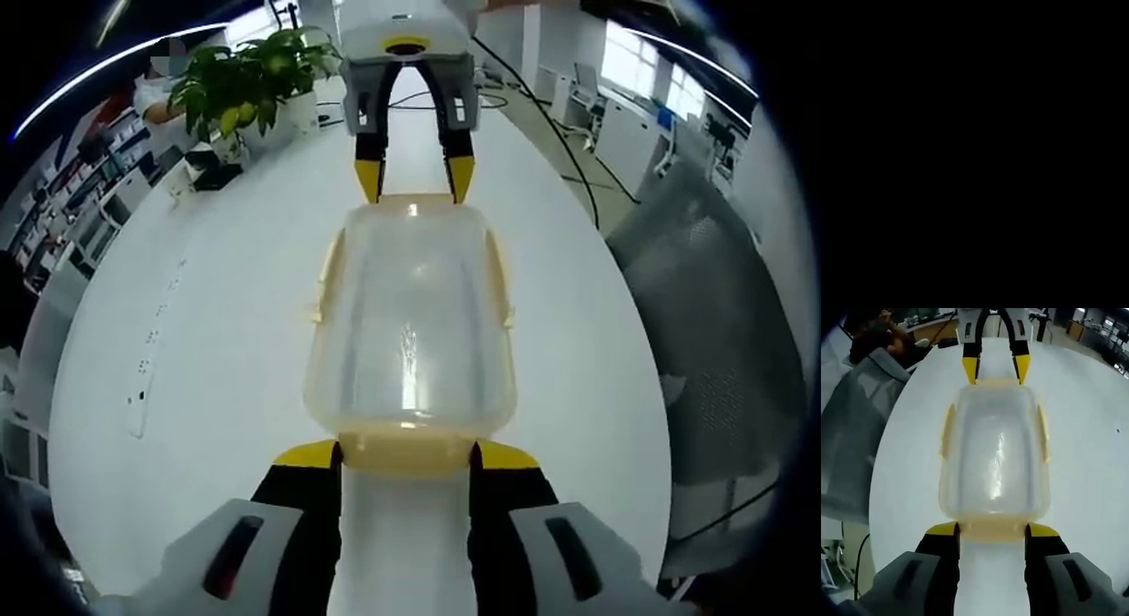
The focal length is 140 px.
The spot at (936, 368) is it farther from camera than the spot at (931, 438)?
yep

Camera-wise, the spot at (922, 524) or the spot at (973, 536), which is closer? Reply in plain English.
Comparing how far the spot at (922, 524) and the spot at (973, 536) are from the camera, the nearer is the spot at (973, 536).

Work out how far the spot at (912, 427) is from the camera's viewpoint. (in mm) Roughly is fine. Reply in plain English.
The distance between the lens and the spot at (912, 427) is 254 mm.

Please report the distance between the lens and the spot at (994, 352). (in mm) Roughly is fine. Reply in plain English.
The spot at (994, 352) sits 336 mm from the camera.

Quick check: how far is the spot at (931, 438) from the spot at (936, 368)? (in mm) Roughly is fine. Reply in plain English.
The distance of the spot at (931, 438) from the spot at (936, 368) is about 259 mm.

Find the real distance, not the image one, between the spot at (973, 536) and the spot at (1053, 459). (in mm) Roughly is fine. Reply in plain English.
The 3D distance between the spot at (973, 536) and the spot at (1053, 459) comes to 172 mm.

